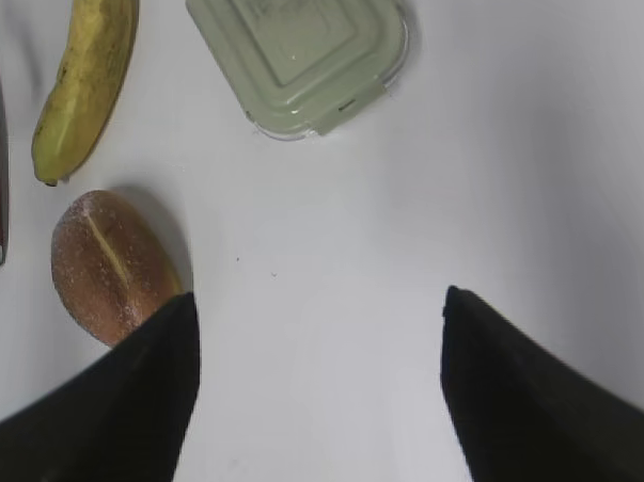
Input: The surface at (268, 130) or the banana seen at (84, 78): which one is nearer the camera?
1) the surface at (268, 130)
2) the banana seen at (84, 78)
Output: 1)
Input: Is the bread seen at (108, 264) further away from the camera than the surface at (150, 118)?
1) Yes
2) No
Output: 2)
Input: Say the depth of the lunch box seen at (296, 50).
1) 29.3 cm
2) 9.8 cm
3) 16.9 cm
Output: 1)
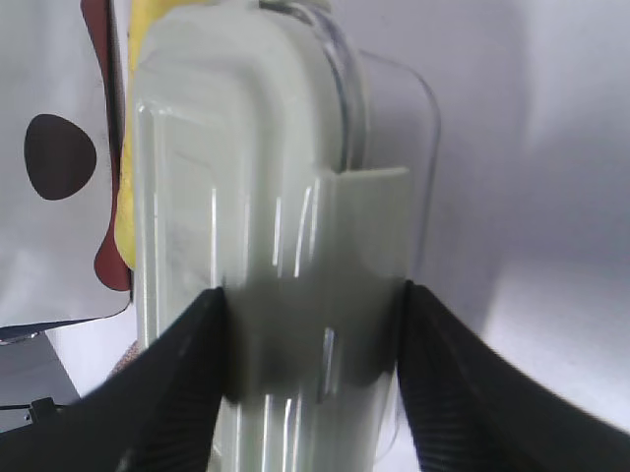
Input: The surface at (462, 53) or the surface at (213, 340): which one is nearer the camera?
1) the surface at (213, 340)
2) the surface at (462, 53)
Output: 1)
Input: Is the surface at (456, 56) further away from the camera than the surface at (255, 184)?
1) No
2) Yes
Output: 2)
Input: Say the depth of the lunch box seen at (246, 197).
1) 47.7 cm
2) 10.0 cm
3) 104.1 cm
4) 21.9 cm
Output: 2)
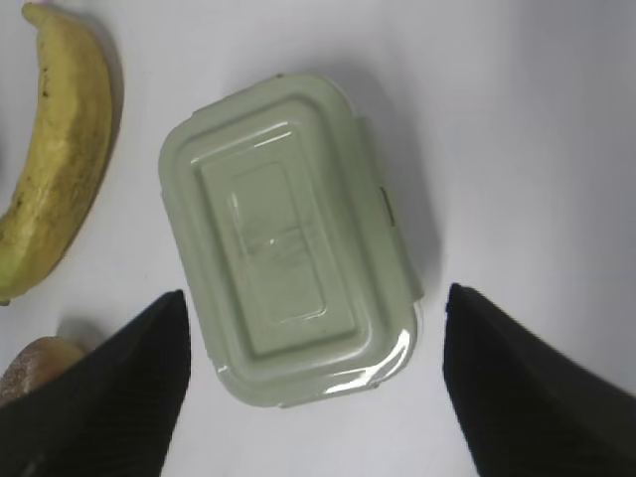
Input: The lunch box seen at (292, 269) or the surface at (112, 385): which one is nearer the camera?
1) the lunch box seen at (292, 269)
2) the surface at (112, 385)
Output: 2)
Input: Is the surface at (222, 402) further away from the camera than the surface at (540, 385)?
1) No
2) Yes
Output: 2)
Input: Say the depth of the banana seen at (55, 148).
1) 27.9 cm
2) 13.8 cm
Output: 1)
